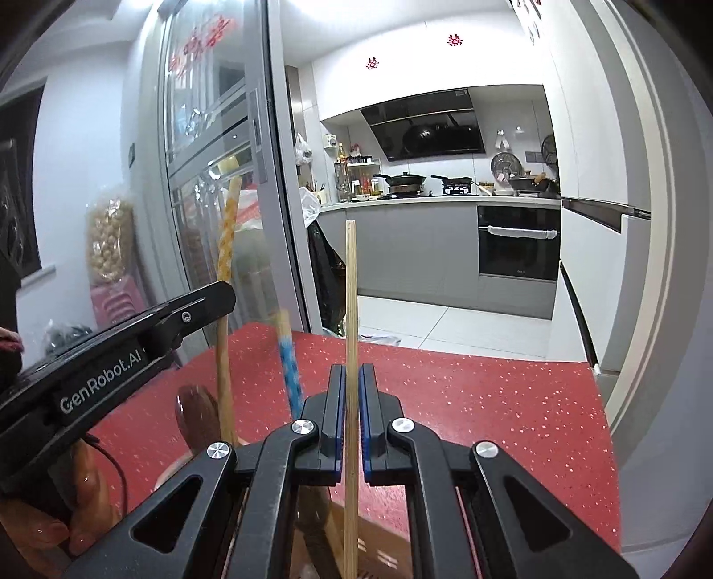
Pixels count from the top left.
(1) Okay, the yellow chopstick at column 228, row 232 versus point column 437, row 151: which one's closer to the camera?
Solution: I'd say the yellow chopstick at column 228, row 232.
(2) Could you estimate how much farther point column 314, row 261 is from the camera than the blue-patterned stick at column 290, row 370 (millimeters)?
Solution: About 796 millimetres.
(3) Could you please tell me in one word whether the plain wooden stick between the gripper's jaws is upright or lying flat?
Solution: Upright
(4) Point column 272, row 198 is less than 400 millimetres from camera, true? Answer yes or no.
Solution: No.
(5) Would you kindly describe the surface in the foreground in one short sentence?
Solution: It is a red surface with small white speckles.
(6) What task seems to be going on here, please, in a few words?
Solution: Handling sticks and utensils in a container
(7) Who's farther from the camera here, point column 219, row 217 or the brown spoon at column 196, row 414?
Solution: Point column 219, row 217 sits farther back.
